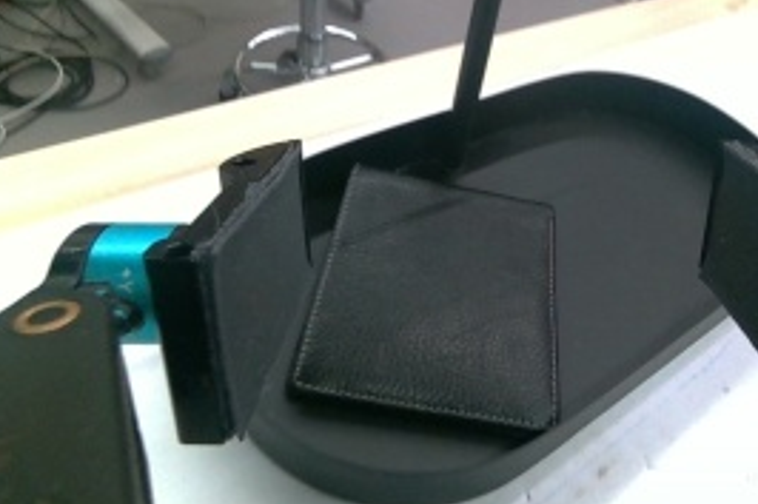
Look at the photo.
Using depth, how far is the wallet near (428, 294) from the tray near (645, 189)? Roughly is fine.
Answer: 16cm
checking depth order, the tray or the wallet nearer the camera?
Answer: The wallet
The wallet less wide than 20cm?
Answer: Yes
